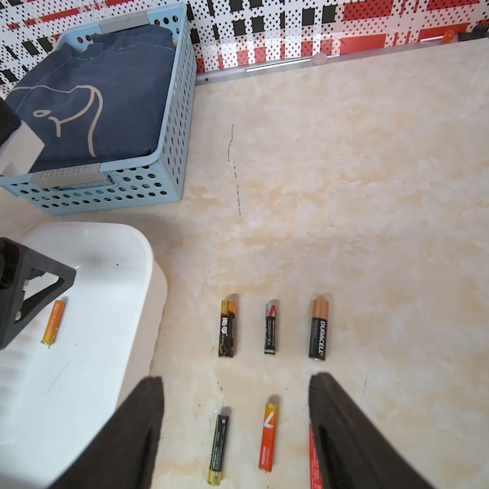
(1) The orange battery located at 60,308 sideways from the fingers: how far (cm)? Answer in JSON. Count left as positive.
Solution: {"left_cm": 19.5}
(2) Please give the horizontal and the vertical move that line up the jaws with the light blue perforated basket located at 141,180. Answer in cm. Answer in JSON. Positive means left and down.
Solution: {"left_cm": 10.5, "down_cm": -0.7}
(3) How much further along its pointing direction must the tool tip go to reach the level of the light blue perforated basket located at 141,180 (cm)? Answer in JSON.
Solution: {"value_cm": 24.1}
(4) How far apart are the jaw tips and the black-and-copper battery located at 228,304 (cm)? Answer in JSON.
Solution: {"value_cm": 17.1}
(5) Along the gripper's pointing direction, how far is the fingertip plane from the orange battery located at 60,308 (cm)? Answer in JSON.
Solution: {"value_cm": 17.7}
